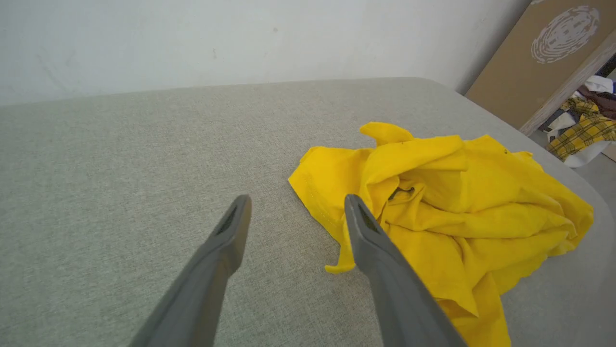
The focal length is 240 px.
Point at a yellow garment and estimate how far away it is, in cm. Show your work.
Location: (486, 216)
Edge pixels: (309, 149), (536, 268)
Apparent size = sqrt((536 - 309)**2 + (268 - 149)**2) = 256 px
Real size ~ 24.1 cm
Distance from the camera = focal length * real size / apparent size = 240 * 24.1 / 256 = 22.6 cm
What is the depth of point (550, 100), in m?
0.72
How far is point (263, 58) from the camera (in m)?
0.52
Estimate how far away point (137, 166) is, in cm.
20.7
